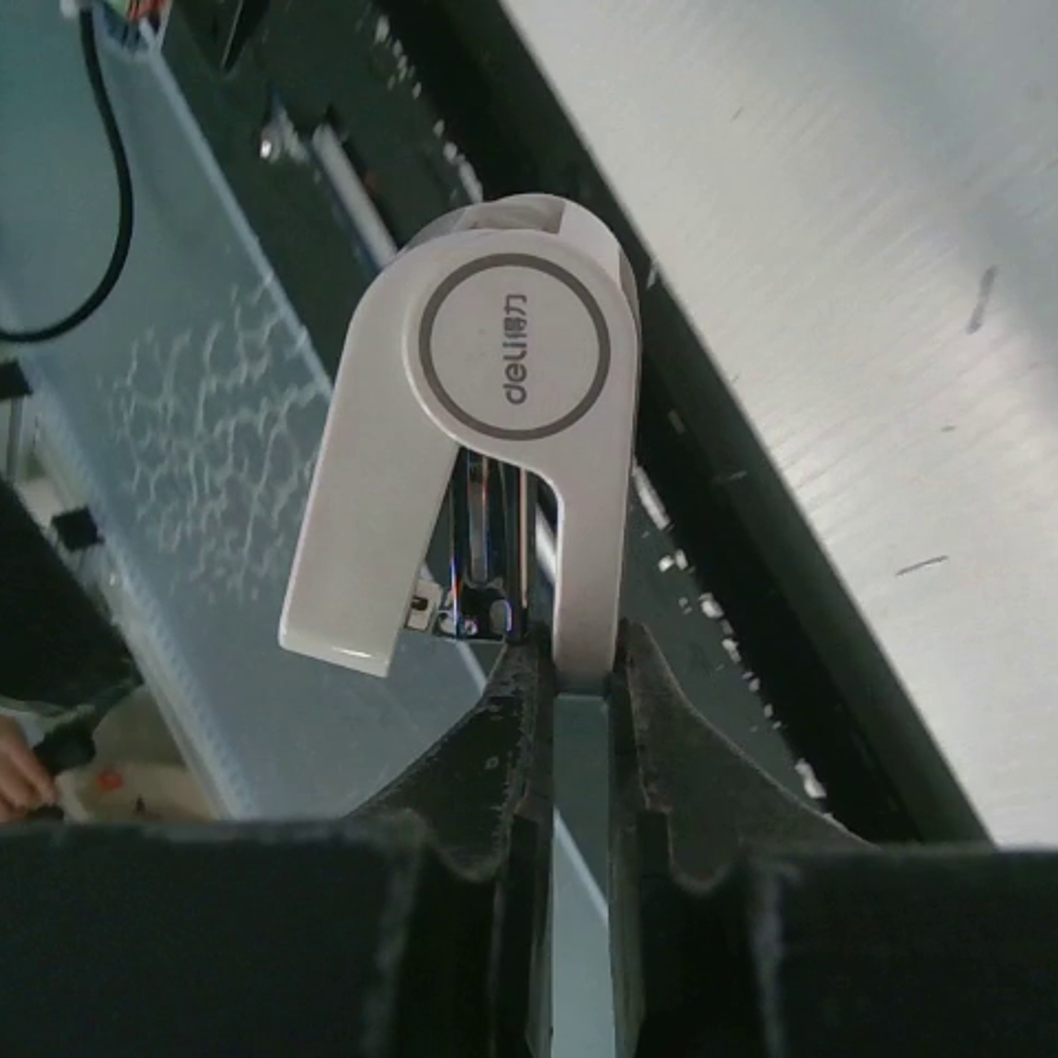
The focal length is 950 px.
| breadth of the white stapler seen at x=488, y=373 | 3.6 cm. |
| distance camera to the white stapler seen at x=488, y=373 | 10.5 cm. |
